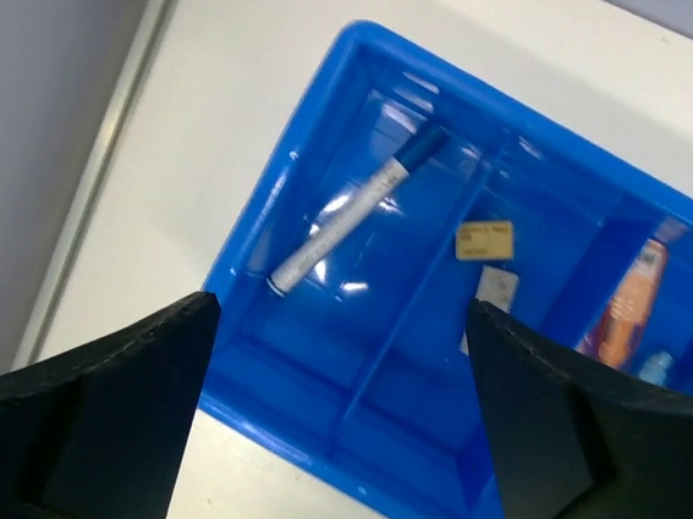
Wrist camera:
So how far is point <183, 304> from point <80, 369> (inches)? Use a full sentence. distance from point <183, 304> to point <80, 369> is roughly 1.8 in
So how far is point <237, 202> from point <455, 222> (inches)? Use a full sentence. distance from point <237, 202> to point <455, 222> is roughly 5.4 in
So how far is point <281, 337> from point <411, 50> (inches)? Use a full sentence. distance from point <281, 337> to point <411, 50> is roughly 7.5 in
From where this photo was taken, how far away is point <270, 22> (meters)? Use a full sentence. Point <270, 22> is at a depth of 0.297 m.
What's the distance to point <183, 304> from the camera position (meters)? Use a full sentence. The depth of point <183, 304> is 0.133 m.
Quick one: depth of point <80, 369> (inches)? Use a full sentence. The z-distance from the camera to point <80, 369> is 3.4 in.
